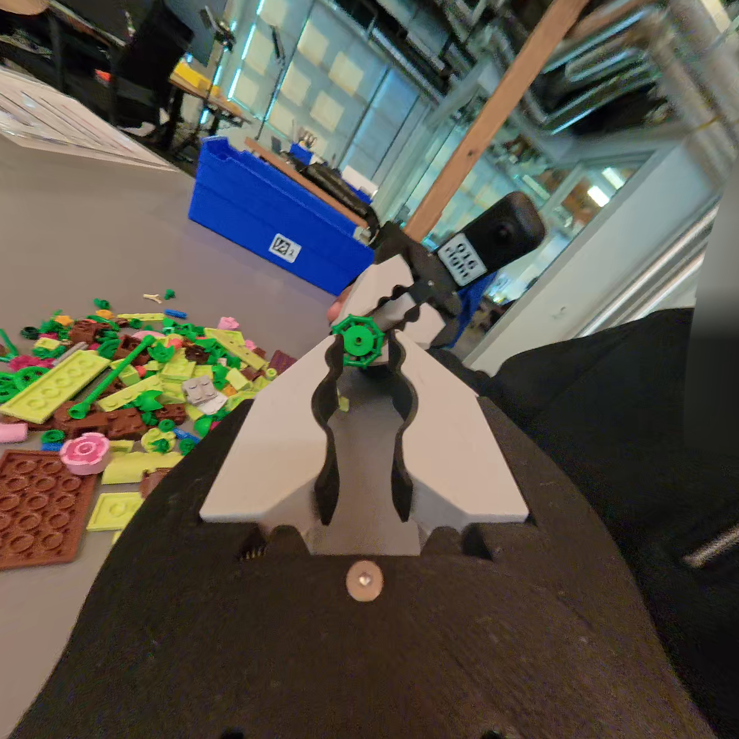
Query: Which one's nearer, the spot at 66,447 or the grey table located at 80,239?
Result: The spot at 66,447.
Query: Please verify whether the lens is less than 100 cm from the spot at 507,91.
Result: No.
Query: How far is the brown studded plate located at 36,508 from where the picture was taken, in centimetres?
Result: 12.2 cm.
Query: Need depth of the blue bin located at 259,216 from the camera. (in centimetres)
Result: 45.0 cm.
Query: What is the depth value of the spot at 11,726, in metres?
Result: 0.089 m.
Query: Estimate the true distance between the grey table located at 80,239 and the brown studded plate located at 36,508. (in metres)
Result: 0.252 m.
